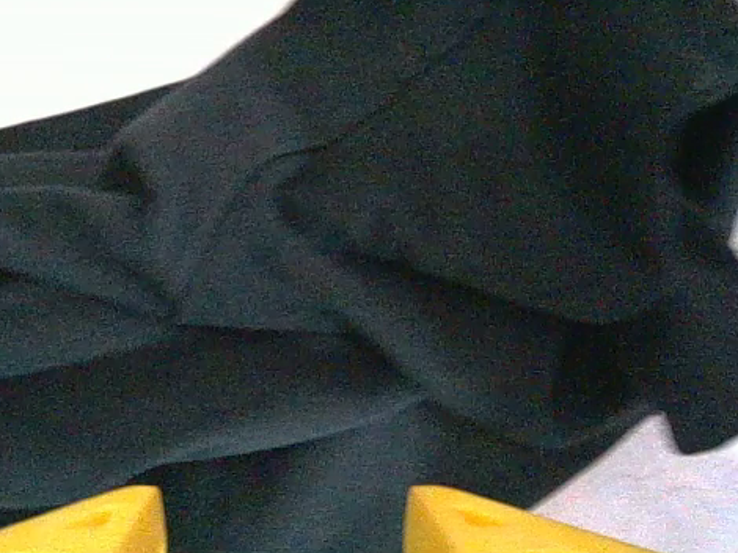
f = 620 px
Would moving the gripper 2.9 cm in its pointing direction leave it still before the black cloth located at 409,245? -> yes
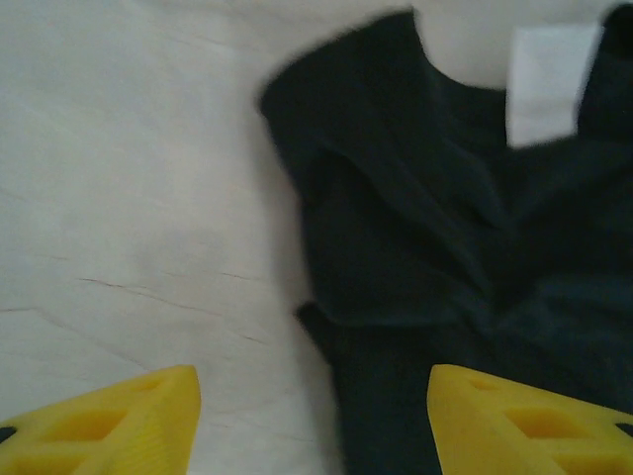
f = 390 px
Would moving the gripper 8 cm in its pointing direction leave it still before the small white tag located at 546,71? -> yes
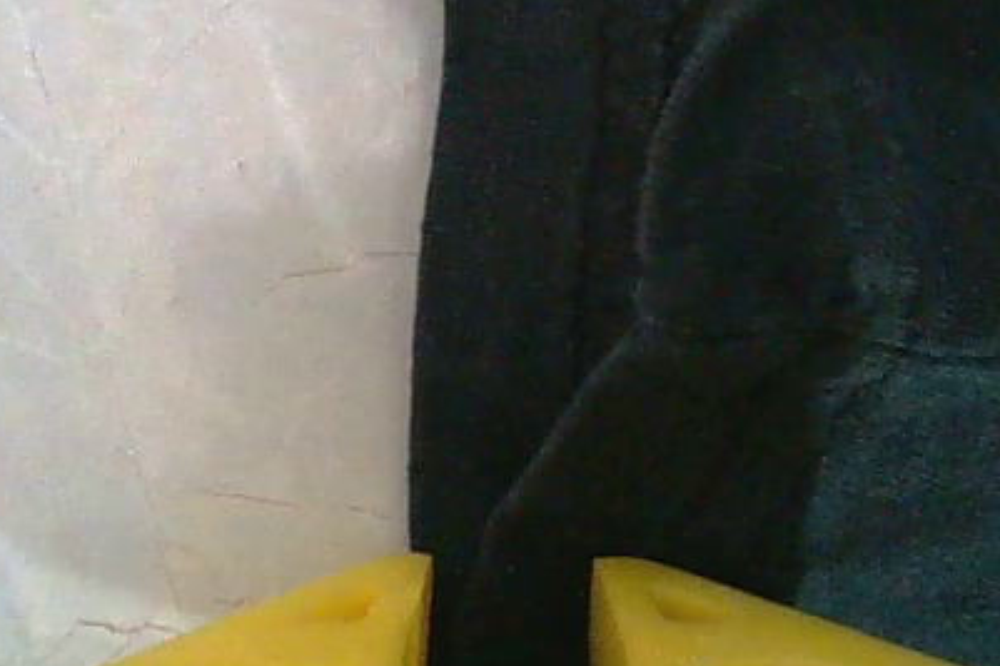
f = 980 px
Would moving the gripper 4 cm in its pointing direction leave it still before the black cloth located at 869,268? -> no
